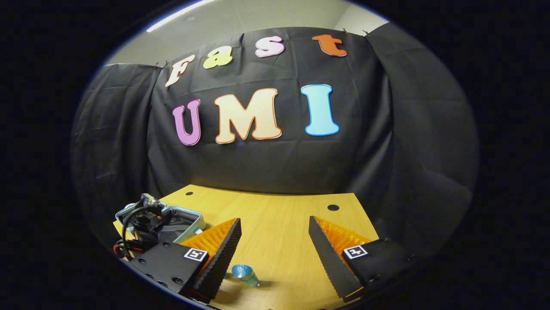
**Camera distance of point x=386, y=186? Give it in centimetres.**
67.1 centimetres.

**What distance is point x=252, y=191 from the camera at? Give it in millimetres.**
804 millimetres.

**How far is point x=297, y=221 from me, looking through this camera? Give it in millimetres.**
526 millimetres.

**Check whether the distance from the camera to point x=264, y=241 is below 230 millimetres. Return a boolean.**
False

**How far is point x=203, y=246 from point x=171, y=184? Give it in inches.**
46.6 inches.

